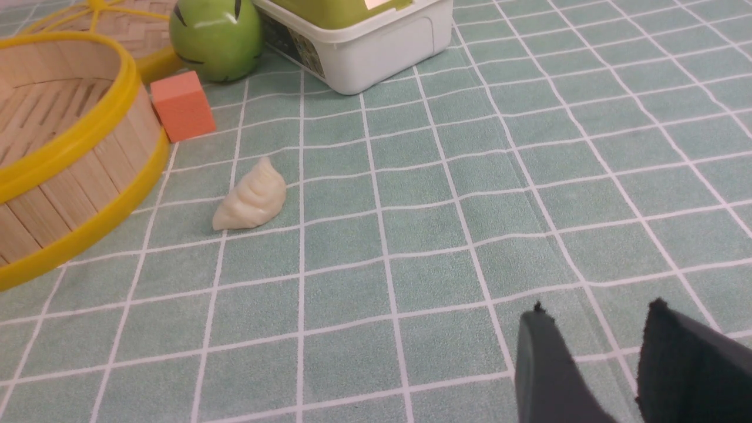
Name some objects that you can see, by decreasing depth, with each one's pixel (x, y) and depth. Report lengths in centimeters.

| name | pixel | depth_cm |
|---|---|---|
| green round fruit | [220, 40] | 42.3 |
| white plastic container | [351, 60] | 39.8 |
| orange block | [180, 102] | 38.9 |
| beige dumpling | [259, 195] | 32.0 |
| yellow bamboo steamer basket | [83, 143] | 30.4 |

